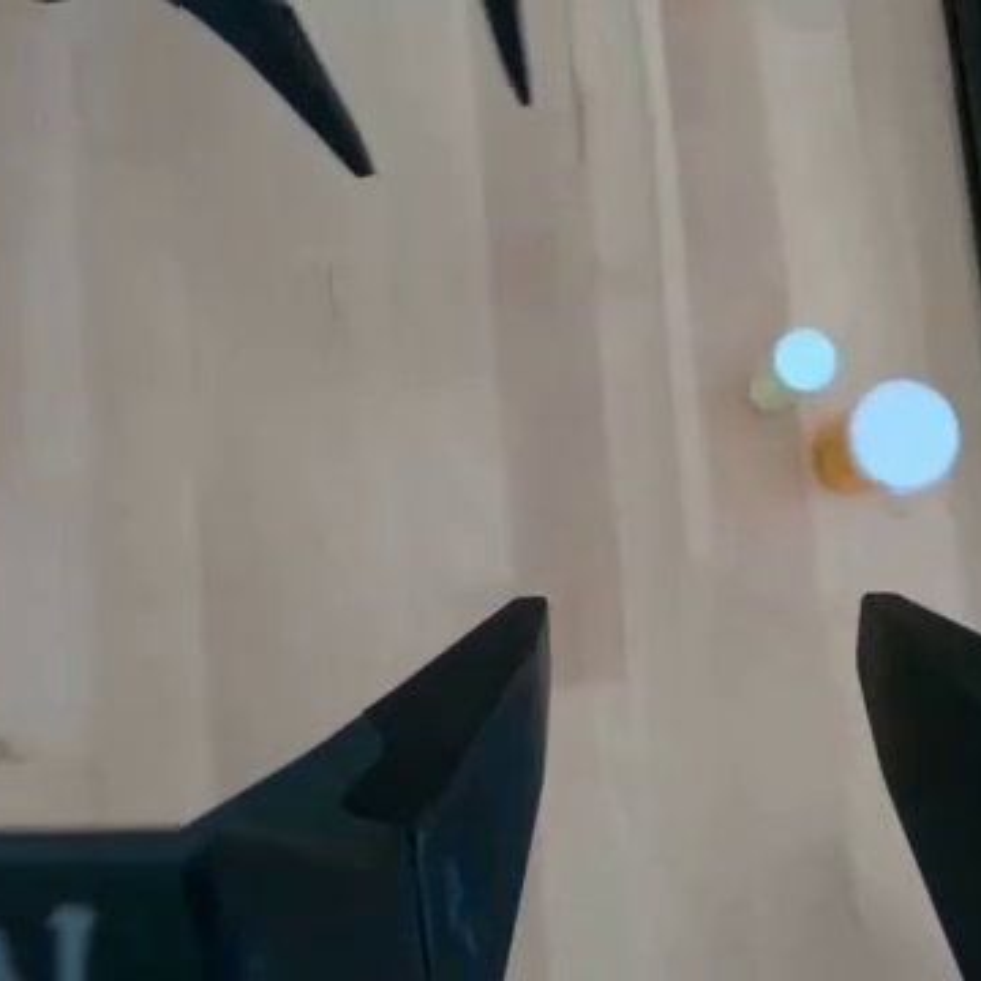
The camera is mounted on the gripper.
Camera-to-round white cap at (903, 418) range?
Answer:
36.3 cm
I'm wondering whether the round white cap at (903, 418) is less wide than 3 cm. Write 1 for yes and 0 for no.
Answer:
0
